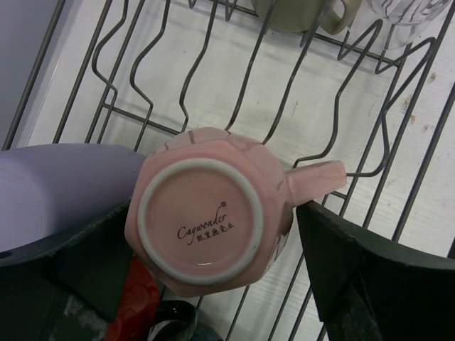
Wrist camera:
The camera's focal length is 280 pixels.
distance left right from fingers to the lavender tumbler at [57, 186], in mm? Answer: 66 mm left
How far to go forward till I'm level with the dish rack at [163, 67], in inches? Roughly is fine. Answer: ~6 in
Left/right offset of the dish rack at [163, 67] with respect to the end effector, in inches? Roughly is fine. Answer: 2 in left
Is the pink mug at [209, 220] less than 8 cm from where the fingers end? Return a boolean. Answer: true
